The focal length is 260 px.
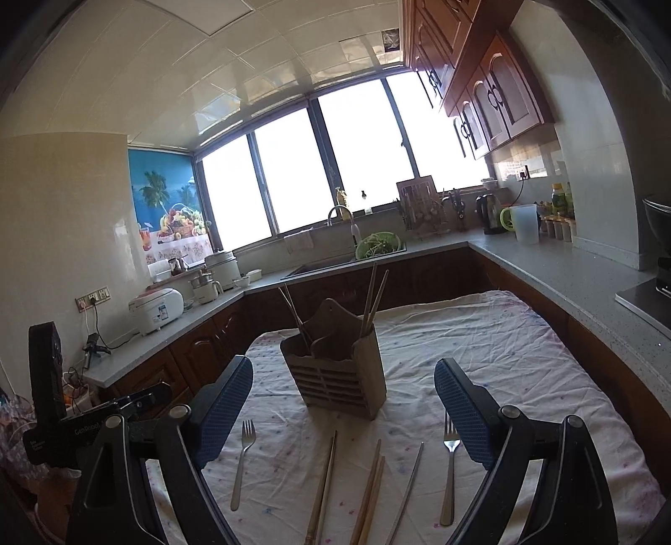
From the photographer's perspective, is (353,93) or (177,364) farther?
(353,93)

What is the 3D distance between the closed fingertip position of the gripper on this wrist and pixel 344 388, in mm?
272

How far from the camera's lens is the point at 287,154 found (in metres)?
2.069

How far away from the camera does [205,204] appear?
2285 mm

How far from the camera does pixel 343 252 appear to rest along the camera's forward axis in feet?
6.470

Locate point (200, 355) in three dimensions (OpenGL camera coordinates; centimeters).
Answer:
(-73.7, -35.7, -118.2)

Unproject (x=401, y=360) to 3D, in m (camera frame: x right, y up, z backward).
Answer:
(0.124, -0.149, -0.508)

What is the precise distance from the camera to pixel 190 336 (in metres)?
1.148

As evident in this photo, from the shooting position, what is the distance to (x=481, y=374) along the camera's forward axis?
38.0cm

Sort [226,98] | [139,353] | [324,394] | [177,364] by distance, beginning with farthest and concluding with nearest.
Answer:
1. [226,98]
2. [177,364]
3. [139,353]
4. [324,394]

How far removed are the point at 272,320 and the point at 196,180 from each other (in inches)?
69.95

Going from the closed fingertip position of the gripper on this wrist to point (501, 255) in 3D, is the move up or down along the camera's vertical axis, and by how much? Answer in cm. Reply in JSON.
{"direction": "up", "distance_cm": 15.7}

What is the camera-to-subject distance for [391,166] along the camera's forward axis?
6.246 feet

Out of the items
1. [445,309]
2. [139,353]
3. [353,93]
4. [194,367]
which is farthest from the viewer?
[353,93]

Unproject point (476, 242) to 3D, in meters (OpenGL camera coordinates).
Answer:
(0.680, 0.229, -1.156)

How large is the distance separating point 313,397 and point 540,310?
0.603 m

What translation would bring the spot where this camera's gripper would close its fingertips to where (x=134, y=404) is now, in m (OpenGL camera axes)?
(-0.164, -0.055, -0.010)

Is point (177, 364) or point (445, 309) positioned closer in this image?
point (445, 309)

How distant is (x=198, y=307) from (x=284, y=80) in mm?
1821

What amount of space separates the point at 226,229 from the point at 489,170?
2.492 meters

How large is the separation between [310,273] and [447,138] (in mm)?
1550

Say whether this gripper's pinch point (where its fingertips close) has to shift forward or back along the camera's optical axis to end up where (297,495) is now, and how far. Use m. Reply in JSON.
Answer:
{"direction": "forward", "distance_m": 0.121}

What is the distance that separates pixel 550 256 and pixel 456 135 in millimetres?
1381

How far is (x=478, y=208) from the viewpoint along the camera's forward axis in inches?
48.45

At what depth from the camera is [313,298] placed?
1.548 m

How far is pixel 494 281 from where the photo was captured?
0.929 metres

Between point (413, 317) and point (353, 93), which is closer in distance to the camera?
point (413, 317)
